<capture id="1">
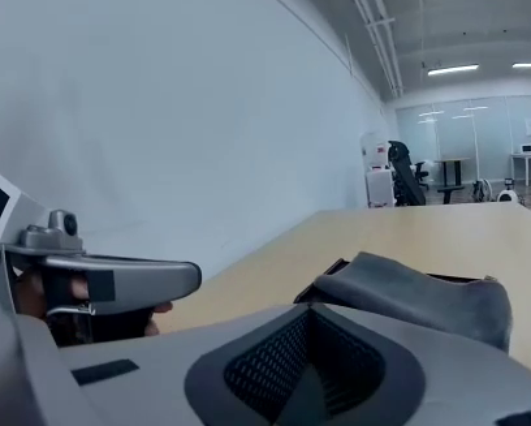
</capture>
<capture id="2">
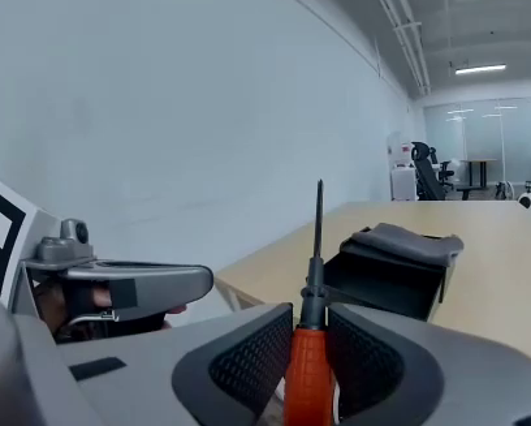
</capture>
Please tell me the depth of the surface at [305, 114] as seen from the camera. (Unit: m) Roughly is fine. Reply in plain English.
The surface at [305, 114] sits 0.98 m from the camera.
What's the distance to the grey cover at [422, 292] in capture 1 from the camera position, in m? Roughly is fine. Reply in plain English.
The camera is separated from the grey cover at [422, 292] in capture 1 by 0.19 m.
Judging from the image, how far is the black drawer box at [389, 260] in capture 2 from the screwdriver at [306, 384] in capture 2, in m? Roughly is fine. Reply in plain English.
The segment joining the black drawer box at [389, 260] in capture 2 and the screwdriver at [306, 384] in capture 2 has a length of 0.36 m.
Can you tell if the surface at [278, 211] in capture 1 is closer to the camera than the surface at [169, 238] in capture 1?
nope
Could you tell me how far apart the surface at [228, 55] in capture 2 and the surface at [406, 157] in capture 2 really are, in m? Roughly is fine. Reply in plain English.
The surface at [228, 55] in capture 2 and the surface at [406, 157] in capture 2 sit about 2.19 m from each other.
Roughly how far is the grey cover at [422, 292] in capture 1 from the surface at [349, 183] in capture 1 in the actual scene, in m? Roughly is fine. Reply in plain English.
In the real scene, the grey cover at [422, 292] in capture 1 and the surface at [349, 183] in capture 1 are separated by 1.54 m, point to point.
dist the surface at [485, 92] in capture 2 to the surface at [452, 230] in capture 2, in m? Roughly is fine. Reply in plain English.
The distance from the surface at [485, 92] in capture 2 to the surface at [452, 230] in capture 2 is 5.12 m.
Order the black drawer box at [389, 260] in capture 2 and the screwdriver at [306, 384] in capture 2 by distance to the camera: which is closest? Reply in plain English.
Measured from the camera, the closer of the black drawer box at [389, 260] in capture 2 and the screwdriver at [306, 384] in capture 2 is the screwdriver.
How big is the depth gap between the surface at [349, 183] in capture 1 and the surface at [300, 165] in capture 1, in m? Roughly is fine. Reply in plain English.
From the viewpoint, the surface at [349, 183] in capture 1 is farther than the surface at [300, 165] in capture 1 by approximately 0.56 m.
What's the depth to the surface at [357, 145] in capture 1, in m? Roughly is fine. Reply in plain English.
Along the camera's viewing axis, the surface at [357, 145] in capture 1 is 1.85 m out.
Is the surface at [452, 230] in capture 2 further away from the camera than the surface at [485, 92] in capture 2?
nope
